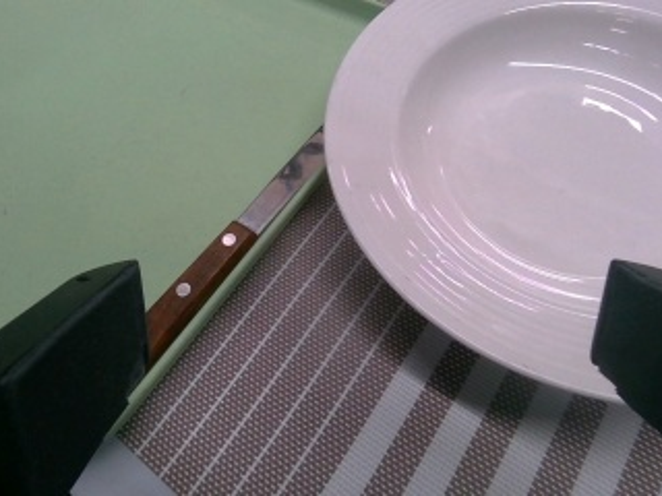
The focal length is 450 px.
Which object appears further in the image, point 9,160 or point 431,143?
point 9,160

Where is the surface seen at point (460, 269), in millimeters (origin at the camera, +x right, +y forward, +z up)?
(46, 160, -8)

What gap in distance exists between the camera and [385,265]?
0.16 meters

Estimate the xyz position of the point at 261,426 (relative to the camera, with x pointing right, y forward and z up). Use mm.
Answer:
(-26, 167, -67)

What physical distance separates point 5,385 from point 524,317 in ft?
0.46

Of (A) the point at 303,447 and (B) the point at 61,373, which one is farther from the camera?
(A) the point at 303,447

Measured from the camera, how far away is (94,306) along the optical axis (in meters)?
0.07

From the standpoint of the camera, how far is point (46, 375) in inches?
2.38

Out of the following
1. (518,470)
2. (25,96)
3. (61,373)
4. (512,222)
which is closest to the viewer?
(61,373)

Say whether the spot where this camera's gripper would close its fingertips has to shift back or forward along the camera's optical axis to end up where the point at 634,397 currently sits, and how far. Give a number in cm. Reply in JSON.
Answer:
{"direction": "back", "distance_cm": 2.8}

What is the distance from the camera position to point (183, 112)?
0.24 metres

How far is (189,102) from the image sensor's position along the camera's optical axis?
239mm

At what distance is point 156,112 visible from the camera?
237mm

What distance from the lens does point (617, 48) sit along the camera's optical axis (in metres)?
0.21

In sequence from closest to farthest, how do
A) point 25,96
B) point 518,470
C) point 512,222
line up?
point 518,470
point 512,222
point 25,96

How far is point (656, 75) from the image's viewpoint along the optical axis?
8.17 inches

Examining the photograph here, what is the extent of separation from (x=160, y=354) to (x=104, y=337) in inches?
4.15

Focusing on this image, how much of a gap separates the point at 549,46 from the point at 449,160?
0.262 feet

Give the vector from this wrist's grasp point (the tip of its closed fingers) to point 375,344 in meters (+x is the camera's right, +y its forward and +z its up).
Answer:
(0.010, 0.066, -0.030)

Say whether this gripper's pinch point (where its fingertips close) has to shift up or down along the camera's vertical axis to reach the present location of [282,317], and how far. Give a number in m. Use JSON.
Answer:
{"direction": "down", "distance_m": 0.020}

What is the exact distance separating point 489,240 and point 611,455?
88mm

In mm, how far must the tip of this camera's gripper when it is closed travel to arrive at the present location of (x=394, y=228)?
59

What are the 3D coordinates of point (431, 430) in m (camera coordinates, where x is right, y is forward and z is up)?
(0.036, 0.163, -0.067)

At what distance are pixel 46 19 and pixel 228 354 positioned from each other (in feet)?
0.82

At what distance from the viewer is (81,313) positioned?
2.69 inches

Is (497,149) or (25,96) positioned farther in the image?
(25,96)

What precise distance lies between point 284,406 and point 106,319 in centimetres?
10.8
